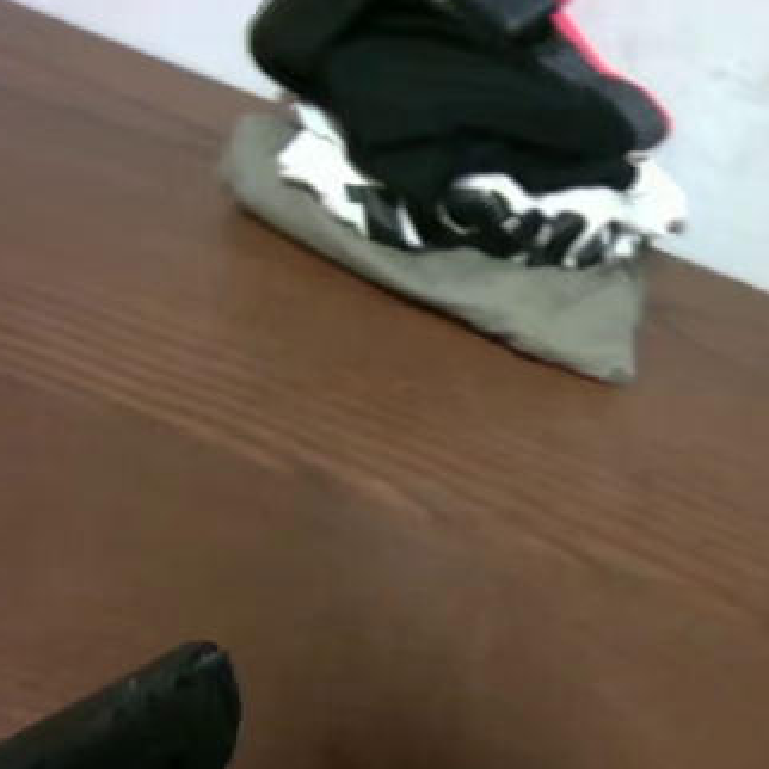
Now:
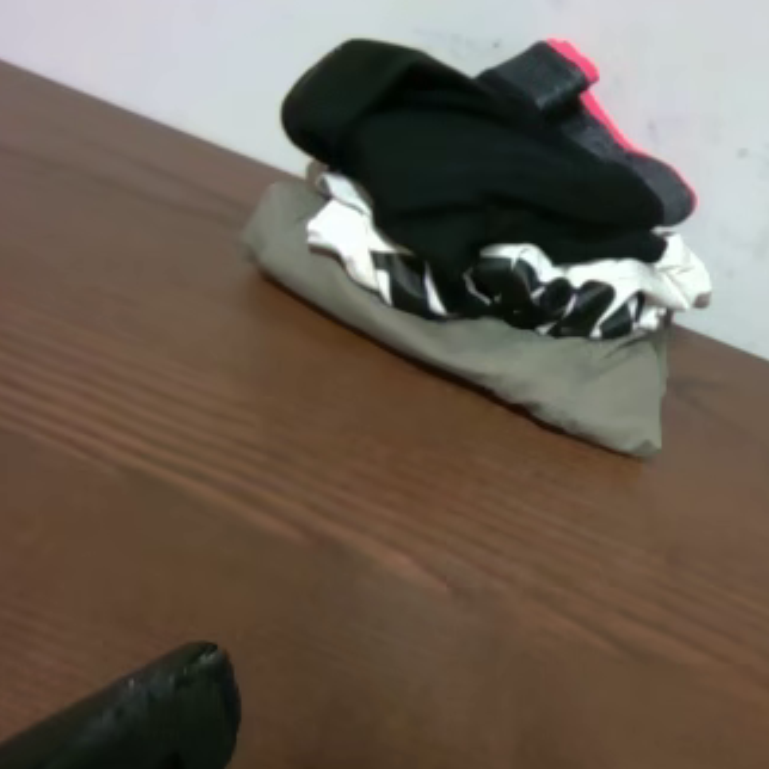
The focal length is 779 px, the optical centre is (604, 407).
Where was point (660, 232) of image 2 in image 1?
[633, 158]
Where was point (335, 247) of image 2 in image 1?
[309, 180]
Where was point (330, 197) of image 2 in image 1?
[302, 127]
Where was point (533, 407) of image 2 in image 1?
[509, 336]
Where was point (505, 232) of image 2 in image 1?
[477, 163]
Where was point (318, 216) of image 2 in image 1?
[291, 148]
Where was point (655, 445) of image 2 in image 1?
[628, 372]
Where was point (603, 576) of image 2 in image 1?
[575, 498]
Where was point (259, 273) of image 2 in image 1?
[236, 207]
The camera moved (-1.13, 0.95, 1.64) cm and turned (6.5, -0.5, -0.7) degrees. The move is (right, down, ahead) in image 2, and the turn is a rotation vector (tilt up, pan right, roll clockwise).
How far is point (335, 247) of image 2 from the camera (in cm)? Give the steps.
Match in image 1: (309, 180)
Lens distortion: small
Without the rotation = (309, 180) rotated by (-6.5, 0.5, 0.7) degrees = (326, 270)
Shift in y = 270 - 247 = 23 px
Pixels from centre = 270 - 407 = -137 px
Depth = (focal length * move down - pixels from centre * move ahead) / shift = (779 * 0.95 - (-137) * 1.64) / 23 = (740.05 - (-224.68)) / 23 = 964.73 / 23 = 41.9 cm
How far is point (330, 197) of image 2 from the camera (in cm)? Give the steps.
Match in image 1: (302, 127)
Lens distortion: small
Without the rotation = (302, 127) rotated by (-6.5, 0.5, 0.7) degrees = (322, 221)
Shift in y = 221 - 197 = 24 px
Pixels from centre = 221 - 407 = -186 px
Depth = (focal length * move down - pixels from centre * move ahead) / shift = (779 * 0.95 - (-186) * 1.64) / 24 = (740.05 - (-305.04)) / 24 = 1045.09 / 24 = 43.5 cm
